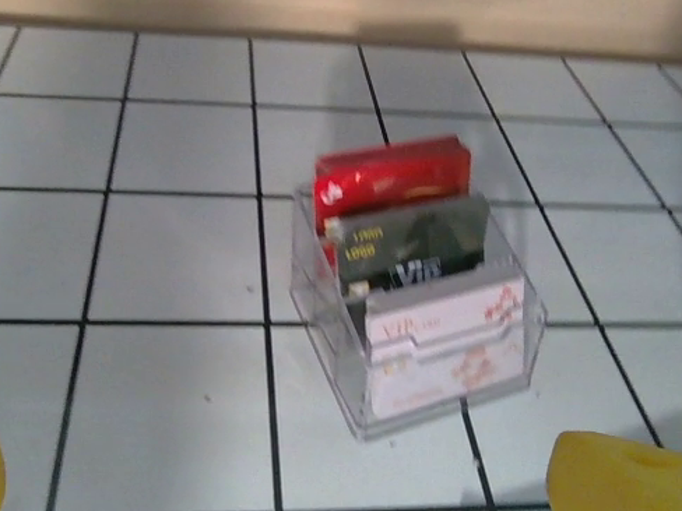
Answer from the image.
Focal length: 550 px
Which way to the card holder near (445, 363) from the tool tip, left or right? -> right
Do we move right or left to line up with the card box near (417, 303)? -> right
Robot, how far forward along the tool axis is the card box near (417, 303) from your fingertips in inches? -> 6.1
